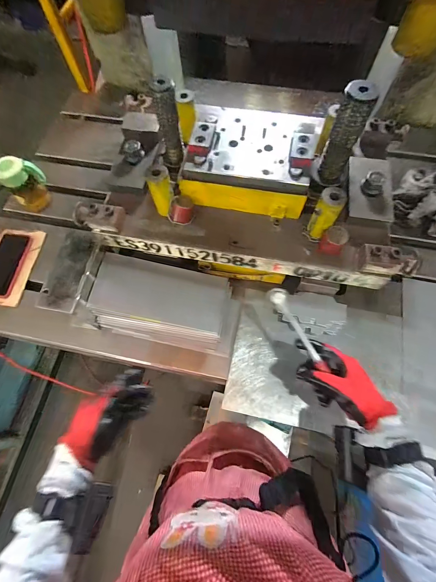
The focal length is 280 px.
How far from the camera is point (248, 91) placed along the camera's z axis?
127.3cm

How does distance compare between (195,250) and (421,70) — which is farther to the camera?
(421,70)

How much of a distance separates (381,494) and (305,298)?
0.39 meters

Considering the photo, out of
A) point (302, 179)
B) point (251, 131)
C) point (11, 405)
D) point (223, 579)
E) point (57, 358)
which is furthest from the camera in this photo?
point (57, 358)

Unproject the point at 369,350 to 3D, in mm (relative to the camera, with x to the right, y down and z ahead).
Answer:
(317, 125, 583)

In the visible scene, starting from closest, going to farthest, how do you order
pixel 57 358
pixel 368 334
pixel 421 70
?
1. pixel 368 334
2. pixel 421 70
3. pixel 57 358

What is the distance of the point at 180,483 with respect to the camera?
0.47 m

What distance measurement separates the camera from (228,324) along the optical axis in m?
0.59

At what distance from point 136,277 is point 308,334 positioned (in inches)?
14.96

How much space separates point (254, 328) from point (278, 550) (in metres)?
0.40

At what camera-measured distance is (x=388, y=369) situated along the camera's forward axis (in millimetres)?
560

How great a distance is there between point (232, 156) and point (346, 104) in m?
0.19

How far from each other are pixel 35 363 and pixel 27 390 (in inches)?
5.25

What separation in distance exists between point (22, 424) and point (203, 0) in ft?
5.63

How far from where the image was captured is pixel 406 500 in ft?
1.06

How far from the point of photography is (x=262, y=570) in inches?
7.97

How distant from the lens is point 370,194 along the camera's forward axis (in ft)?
1.78

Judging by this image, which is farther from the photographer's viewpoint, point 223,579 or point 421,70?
point 421,70

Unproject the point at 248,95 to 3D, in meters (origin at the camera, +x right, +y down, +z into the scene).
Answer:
(0.136, -0.861, 1.225)

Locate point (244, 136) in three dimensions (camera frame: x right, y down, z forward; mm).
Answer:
(49, -290, 520)

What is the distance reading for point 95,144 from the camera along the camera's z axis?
3.138 feet

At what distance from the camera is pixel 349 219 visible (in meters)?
0.54

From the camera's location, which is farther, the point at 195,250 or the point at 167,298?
the point at 167,298
